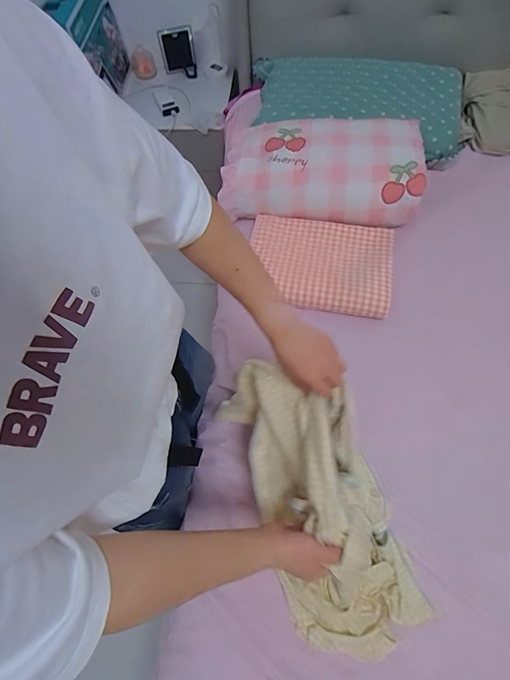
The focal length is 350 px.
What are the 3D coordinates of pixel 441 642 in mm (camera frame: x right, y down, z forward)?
(307, 498, 582)

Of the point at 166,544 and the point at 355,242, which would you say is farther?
the point at 355,242

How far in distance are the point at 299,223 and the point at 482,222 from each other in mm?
602

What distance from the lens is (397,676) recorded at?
0.564 metres

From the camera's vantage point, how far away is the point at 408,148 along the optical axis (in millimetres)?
866

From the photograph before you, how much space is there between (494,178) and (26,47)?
1.272 metres

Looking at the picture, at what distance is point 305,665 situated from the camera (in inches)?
22.34

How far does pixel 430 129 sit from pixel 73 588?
48.85 inches

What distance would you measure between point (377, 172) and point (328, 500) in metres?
0.751

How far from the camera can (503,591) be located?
1.958 feet

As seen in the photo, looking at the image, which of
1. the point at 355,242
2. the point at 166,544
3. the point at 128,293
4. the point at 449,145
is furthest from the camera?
the point at 449,145

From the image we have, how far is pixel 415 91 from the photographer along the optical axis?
1.040 metres

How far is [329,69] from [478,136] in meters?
0.488

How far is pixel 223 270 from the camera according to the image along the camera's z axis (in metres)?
0.428

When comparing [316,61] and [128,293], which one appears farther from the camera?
[316,61]

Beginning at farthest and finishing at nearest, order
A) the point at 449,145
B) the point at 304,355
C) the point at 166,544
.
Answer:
the point at 449,145 → the point at 304,355 → the point at 166,544

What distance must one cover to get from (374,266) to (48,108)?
76.1 cm

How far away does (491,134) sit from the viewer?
3.499 ft

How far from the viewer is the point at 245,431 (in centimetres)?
72.3

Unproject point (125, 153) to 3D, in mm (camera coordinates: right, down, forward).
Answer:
(-97, -140, 266)

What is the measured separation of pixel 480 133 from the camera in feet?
3.500

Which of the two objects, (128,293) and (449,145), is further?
(449,145)

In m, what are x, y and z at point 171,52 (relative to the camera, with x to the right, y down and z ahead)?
(-0.303, -1.042, 1.285)
